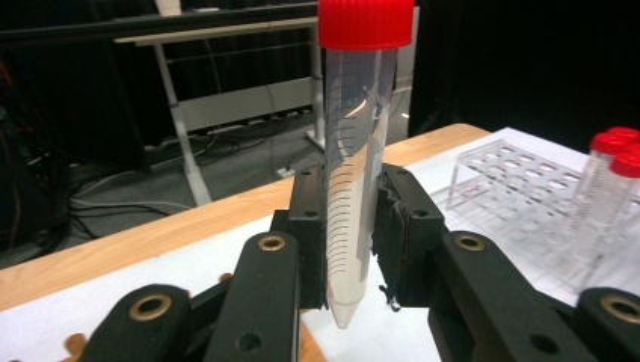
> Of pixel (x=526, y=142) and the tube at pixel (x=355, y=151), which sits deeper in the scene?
The farther one is pixel (x=526, y=142).
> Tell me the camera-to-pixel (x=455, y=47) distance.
Its depth is about 133.2cm.
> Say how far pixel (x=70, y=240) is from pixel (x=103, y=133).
Estimated: 48.7cm.
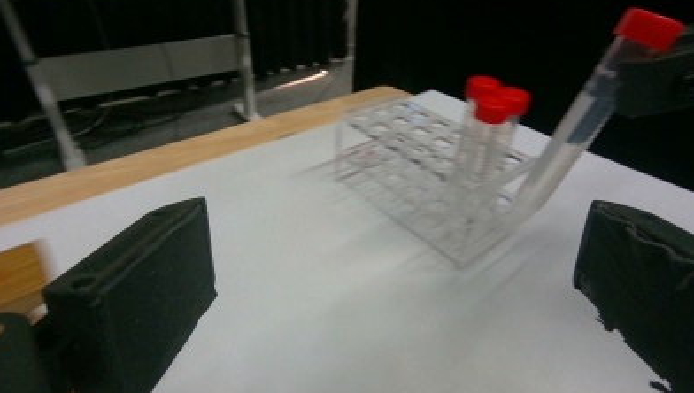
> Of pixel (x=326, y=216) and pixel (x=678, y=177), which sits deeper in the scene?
The farther one is pixel (x=678, y=177).
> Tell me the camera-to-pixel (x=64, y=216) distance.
Its depth is about 32.3cm.
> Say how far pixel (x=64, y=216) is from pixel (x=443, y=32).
Estimated: 120.9cm.
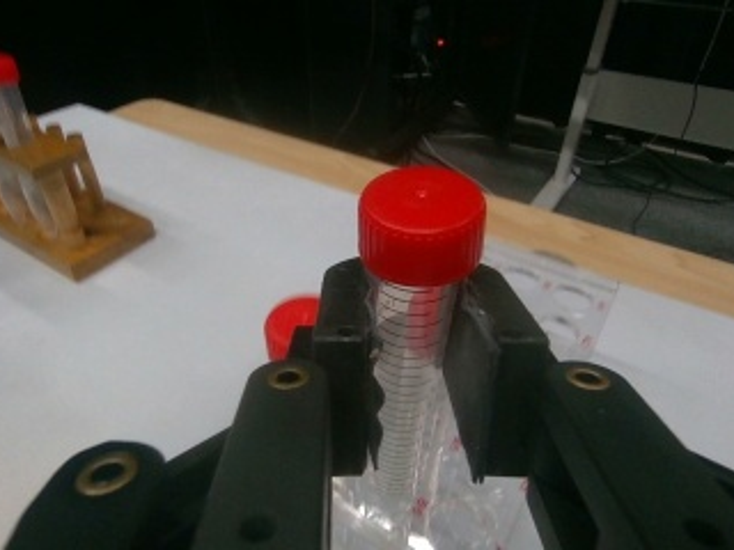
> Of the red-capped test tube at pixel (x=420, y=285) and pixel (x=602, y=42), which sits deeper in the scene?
The farther one is pixel (x=602, y=42).
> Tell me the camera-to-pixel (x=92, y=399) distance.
Its depth is about 25.8cm.
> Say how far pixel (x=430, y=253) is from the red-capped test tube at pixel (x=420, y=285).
Estimated: 0.6cm.
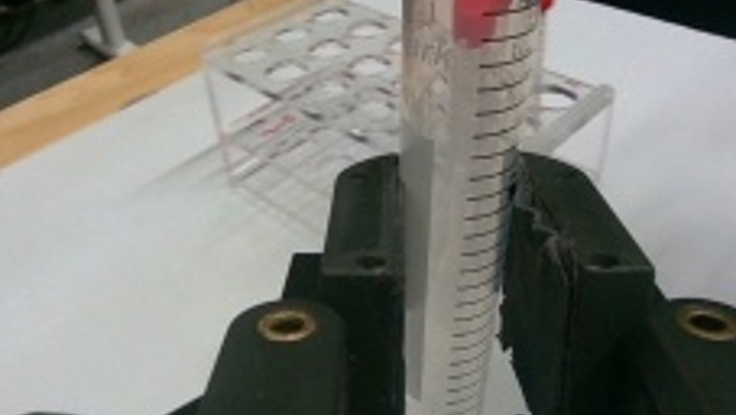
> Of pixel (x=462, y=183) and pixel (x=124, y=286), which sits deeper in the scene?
The farther one is pixel (x=124, y=286).
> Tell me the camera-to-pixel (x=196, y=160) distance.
Its depth is about 36.7cm.
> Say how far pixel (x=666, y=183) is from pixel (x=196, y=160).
Estimated: 23.3cm.
